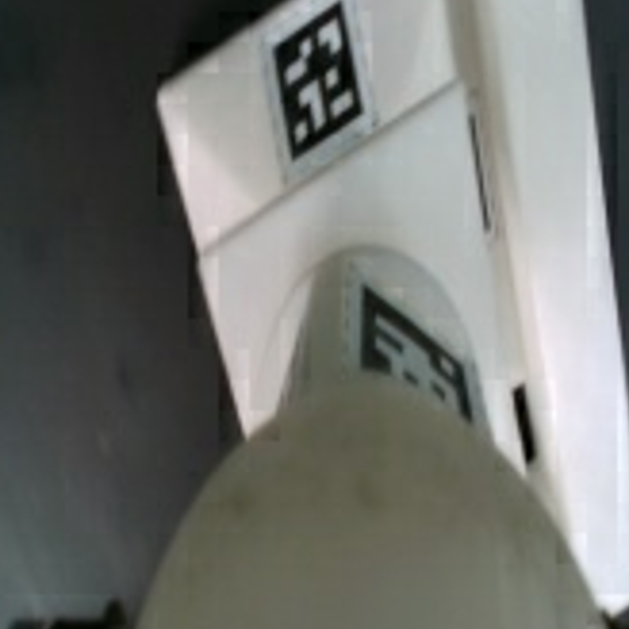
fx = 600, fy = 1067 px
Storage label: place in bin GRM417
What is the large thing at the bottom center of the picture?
A smooth, rounded, beige-grey object
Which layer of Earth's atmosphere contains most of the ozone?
The stratosphere
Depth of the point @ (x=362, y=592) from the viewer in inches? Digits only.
2.4
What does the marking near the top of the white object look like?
It is a black square-cornered tag with a blocky white pattern and a pale border.
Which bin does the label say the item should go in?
The label says it should go in bin GRM417.
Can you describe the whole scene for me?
A white, angular object with black and white tags lies against a dark grey background. A smooth, rounded, beige-grey shape fills much of the lower part of the view, and the image is somewhat blurry.
